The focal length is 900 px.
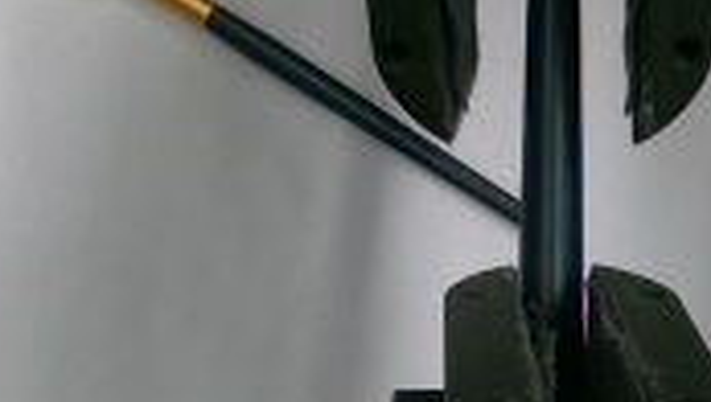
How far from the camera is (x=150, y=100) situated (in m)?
0.243

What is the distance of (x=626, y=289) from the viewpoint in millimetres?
93

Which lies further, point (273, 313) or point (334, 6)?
point (334, 6)

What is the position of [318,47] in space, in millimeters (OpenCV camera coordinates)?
(-9, -40, 243)

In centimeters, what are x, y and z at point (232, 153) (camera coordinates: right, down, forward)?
(-3.0, -1.1, 23.4)

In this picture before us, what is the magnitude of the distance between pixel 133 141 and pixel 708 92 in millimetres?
148

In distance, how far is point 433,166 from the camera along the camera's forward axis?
0.221 metres

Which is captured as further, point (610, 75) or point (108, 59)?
point (108, 59)

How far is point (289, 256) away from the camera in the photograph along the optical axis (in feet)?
0.728

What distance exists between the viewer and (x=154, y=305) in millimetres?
222

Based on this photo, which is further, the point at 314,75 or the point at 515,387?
the point at 314,75

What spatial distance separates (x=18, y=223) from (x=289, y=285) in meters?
0.070

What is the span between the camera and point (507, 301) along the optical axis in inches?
3.63

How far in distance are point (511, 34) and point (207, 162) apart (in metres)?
0.085

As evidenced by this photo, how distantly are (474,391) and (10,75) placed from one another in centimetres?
20.7

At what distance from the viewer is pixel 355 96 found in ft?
0.755

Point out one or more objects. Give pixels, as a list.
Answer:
- dark blue brush handle (552, 43)

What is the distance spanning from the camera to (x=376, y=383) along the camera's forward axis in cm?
20.7
